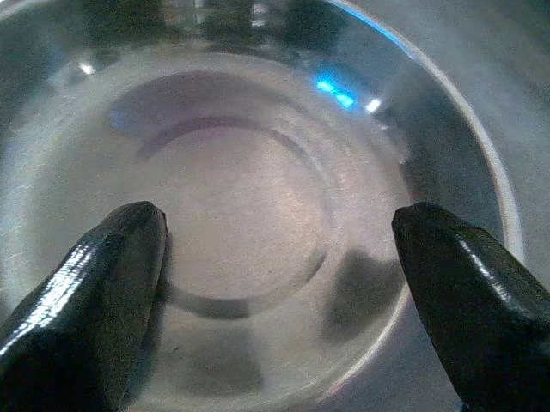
the spot at pixel (x=113, y=180) farther than the spot at pixel (x=143, y=308) by (cm): 2.7
the spot at pixel (x=423, y=170) farther than the spot at pixel (x=440, y=281) by (cm): 5.3
distance the spot at pixel (x=440, y=281) to the spot at pixel (x=423, y=170) (cm): 6.3
the spot at pixel (x=203, y=378) depth from viewpoint (cm): 9.5
